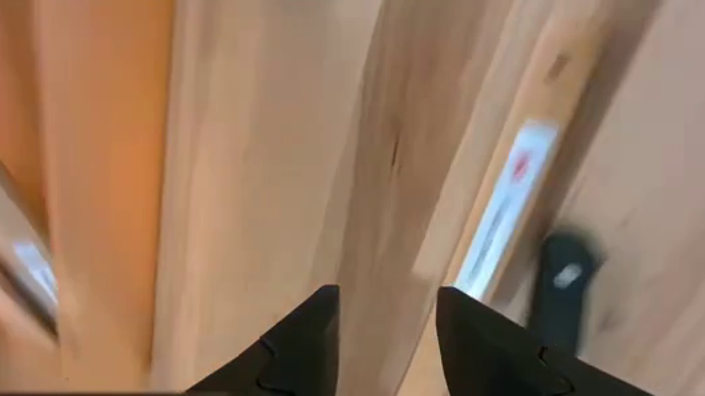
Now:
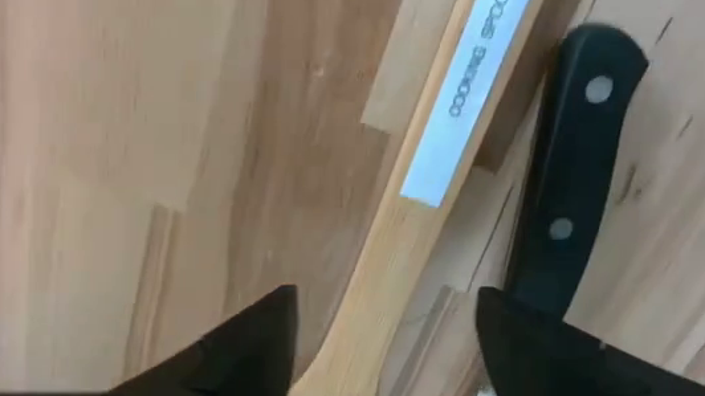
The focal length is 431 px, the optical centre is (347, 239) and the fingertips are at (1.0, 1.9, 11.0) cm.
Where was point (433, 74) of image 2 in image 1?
[461, 245]
